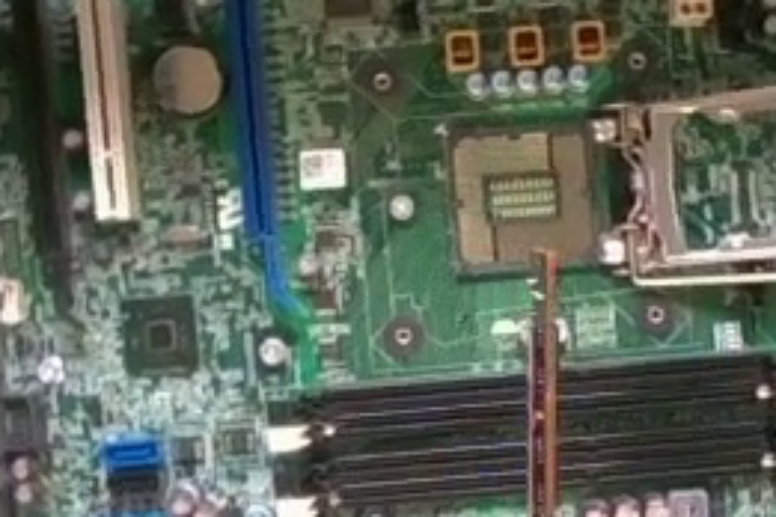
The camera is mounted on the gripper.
Suppose the processor chip at [524, 197] gets flicked horizontally so it leaves the picture as soon as possible. Does it go right or left? -> right
The processor chip at [524, 197] would vanish from the frame earliest under a pan in which direction, left or right? -> left
